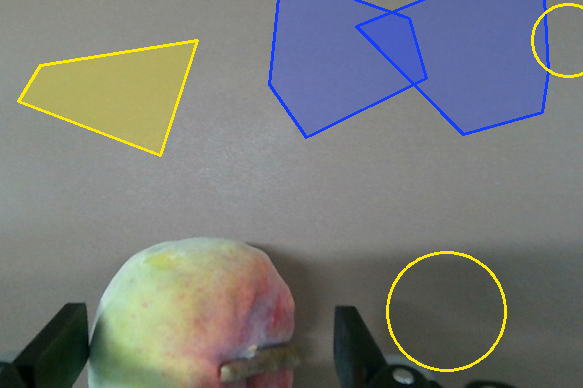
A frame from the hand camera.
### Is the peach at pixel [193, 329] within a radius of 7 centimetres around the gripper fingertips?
Yes.

